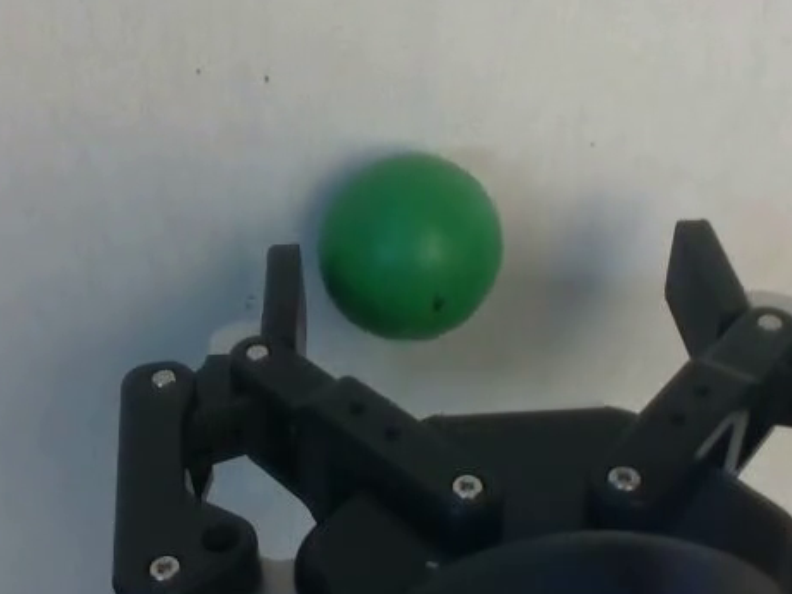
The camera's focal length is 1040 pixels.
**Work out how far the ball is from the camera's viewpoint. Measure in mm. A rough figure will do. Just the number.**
235

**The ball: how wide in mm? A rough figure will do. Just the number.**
43

